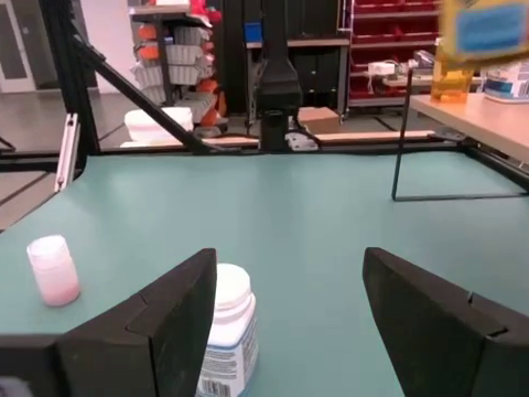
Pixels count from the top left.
- By how much, and which way, is the blue label seen at (228, 326) off to the side of the gripper?
- left 0.03m
- Say the depth of the blue label seen at (228, 326).
- approx. 0.22m
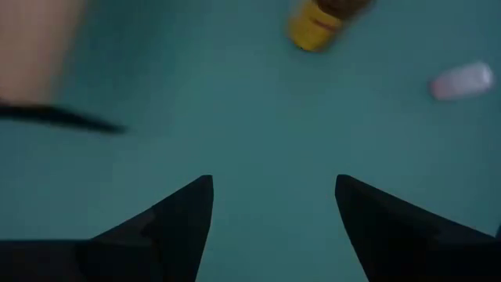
- By how much, and which way, is the amber bottle seen at (317, 24) off to the side of the gripper?
- right 0.06m
- Say the depth of the amber bottle seen at (317, 24).
- approx. 0.28m
